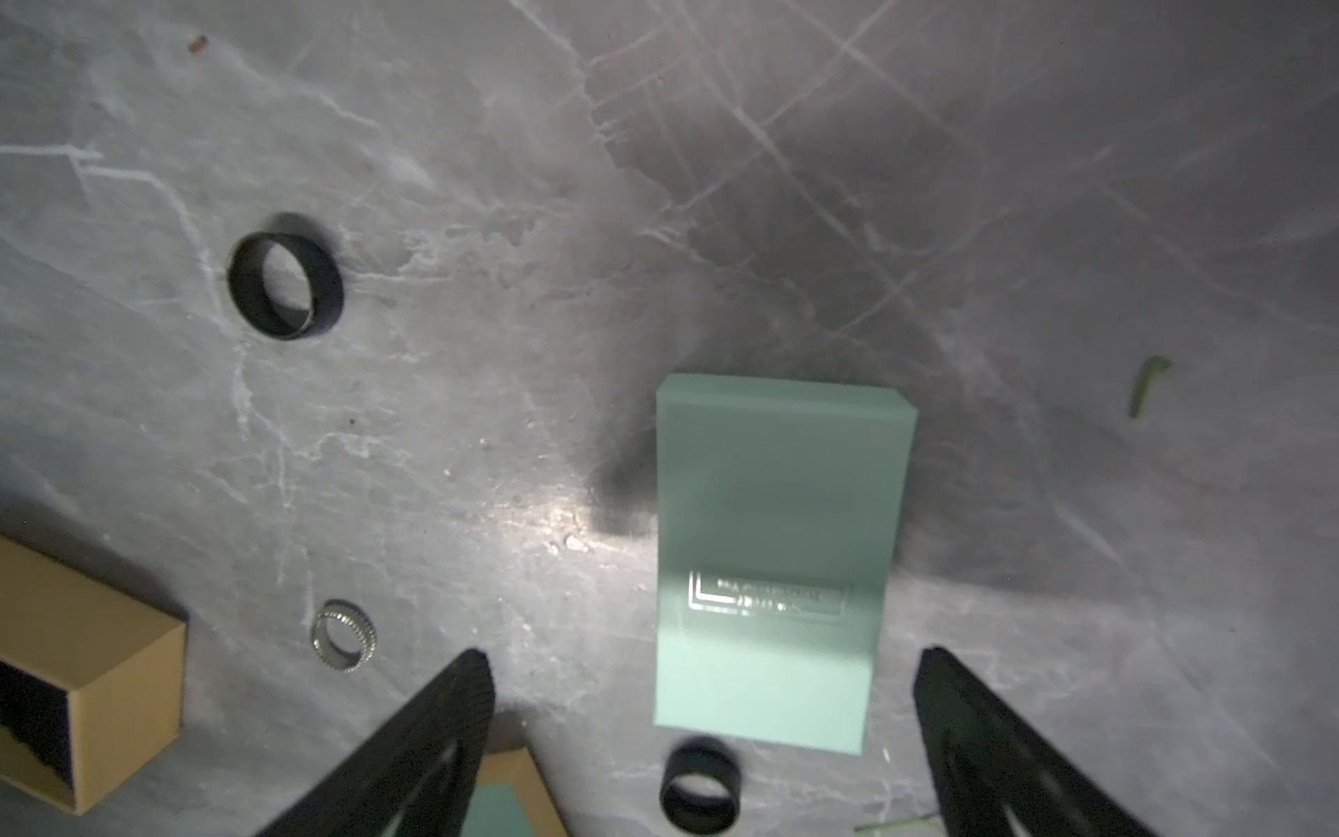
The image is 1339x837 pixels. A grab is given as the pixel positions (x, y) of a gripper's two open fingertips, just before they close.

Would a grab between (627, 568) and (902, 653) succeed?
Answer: Yes

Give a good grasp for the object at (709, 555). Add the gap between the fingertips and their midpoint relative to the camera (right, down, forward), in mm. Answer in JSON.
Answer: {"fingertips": [[623, 543], [921, 573]], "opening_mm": 70, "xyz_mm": [19, 33, 113]}

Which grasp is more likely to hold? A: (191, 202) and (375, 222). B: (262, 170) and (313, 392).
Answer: B

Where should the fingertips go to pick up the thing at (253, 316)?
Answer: [[269, 178], [315, 385]]

